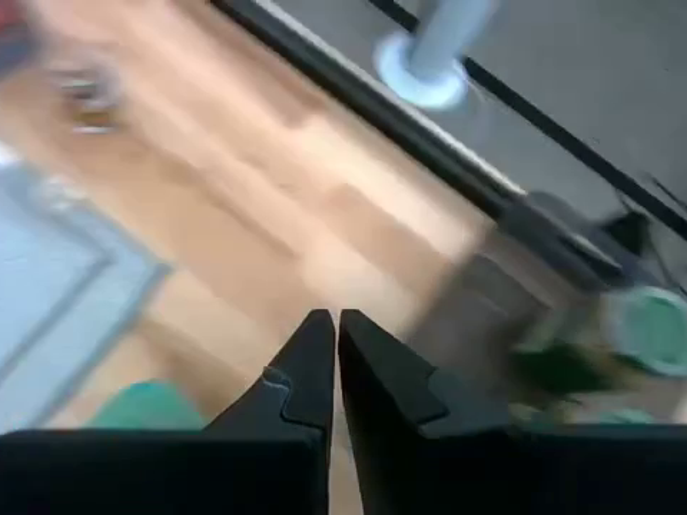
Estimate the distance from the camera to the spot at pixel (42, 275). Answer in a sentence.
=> From where the picture was taken, the spot at pixel (42, 275) is about 27.7 cm away.
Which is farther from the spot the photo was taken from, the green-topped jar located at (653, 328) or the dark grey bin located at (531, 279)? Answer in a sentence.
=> Of the green-topped jar located at (653, 328) and the dark grey bin located at (531, 279), the camera is farther from the dark grey bin.
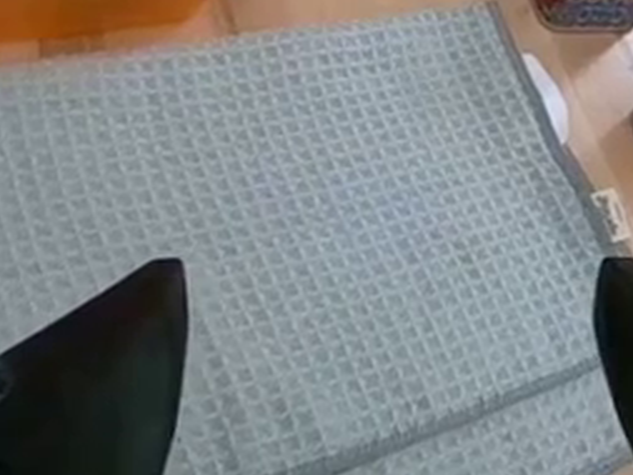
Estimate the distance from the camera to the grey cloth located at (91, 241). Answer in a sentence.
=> From where the picture was taken, the grey cloth located at (91, 241) is about 29.3 cm away.
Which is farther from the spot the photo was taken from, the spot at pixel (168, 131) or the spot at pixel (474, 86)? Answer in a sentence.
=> Of the spot at pixel (168, 131) and the spot at pixel (474, 86), the camera is farther from the spot at pixel (474, 86).
